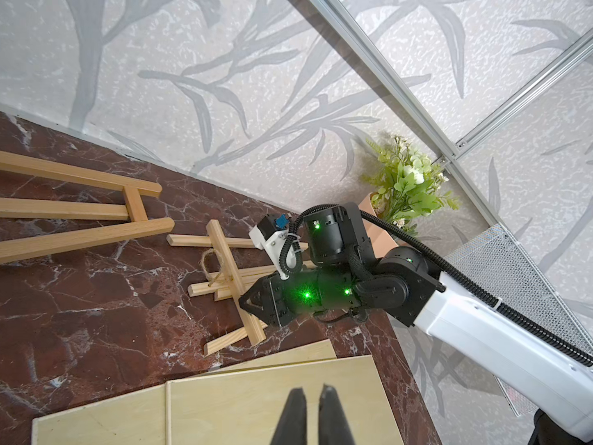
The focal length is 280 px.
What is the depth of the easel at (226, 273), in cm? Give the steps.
Actual span ~ 20.8 cm
Opposite edges: (210, 221), (249, 341)
Span in the image = sqrt((249 - 210)**2 + (341 - 221)**2) = 126 px
Distance = focal length * actual span / span in the image = 280 * 20.8 / 126 = 46.2 cm
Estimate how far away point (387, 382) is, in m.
0.659
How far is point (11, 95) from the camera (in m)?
0.410
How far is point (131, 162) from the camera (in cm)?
49.4
